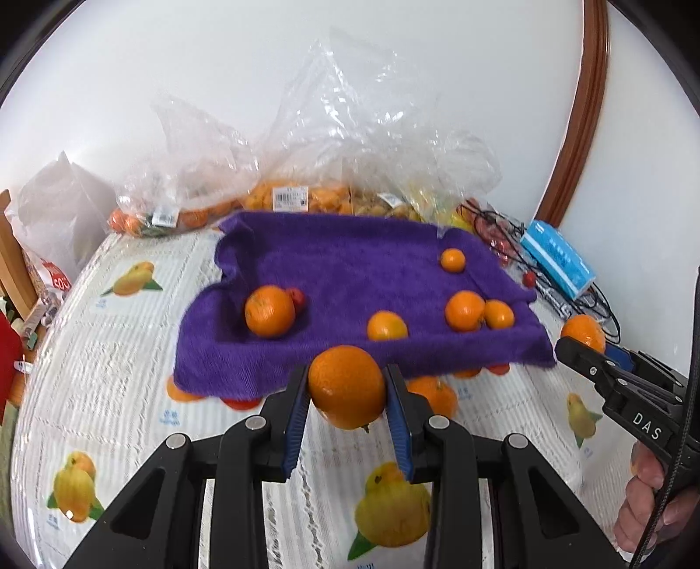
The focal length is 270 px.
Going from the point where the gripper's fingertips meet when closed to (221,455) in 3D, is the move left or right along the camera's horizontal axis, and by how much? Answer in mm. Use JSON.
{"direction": "left", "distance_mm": 33}

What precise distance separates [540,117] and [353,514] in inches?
30.34

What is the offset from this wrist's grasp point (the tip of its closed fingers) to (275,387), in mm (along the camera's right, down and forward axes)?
(-51, 26, 55)

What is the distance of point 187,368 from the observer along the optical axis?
17.7 centimetres

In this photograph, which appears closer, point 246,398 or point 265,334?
point 246,398

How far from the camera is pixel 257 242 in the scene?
0.999 ft

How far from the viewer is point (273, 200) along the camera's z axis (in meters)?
0.37

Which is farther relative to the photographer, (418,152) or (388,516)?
(418,152)

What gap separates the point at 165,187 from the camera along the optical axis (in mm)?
271

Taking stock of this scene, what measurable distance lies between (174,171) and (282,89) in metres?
0.24

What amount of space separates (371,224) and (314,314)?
0.17 m

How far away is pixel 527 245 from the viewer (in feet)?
1.36

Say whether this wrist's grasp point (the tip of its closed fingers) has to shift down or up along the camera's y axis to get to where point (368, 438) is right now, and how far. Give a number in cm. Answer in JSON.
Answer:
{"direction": "down", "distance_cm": 6.3}

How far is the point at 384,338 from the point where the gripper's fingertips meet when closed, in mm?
88

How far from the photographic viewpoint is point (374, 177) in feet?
1.22

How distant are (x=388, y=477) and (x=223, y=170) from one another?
33.7 centimetres

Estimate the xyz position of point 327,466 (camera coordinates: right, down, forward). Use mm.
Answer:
(-13, 110, 158)

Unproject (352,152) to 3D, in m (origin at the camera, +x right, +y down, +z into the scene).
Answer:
(0.009, -0.203, 0.322)

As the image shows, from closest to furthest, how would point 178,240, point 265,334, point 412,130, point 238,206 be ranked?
1. point 265,334
2. point 412,130
3. point 178,240
4. point 238,206

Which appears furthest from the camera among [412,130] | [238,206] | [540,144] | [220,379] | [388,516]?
[540,144]

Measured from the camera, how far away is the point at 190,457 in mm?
59

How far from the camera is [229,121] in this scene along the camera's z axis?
13.91 inches

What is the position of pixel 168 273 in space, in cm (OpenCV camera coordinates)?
(-20.6, -3.6, 26.1)

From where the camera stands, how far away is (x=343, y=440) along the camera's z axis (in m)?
0.17

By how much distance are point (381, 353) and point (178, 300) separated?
0.674 feet

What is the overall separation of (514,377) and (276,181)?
15.63 inches
